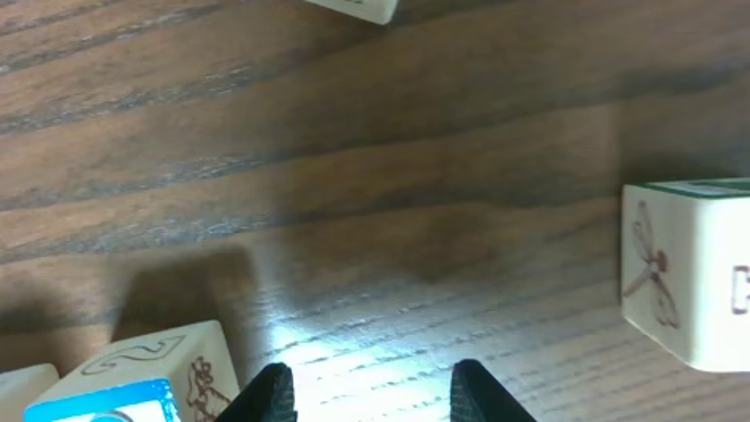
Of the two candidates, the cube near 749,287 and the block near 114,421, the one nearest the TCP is the block.
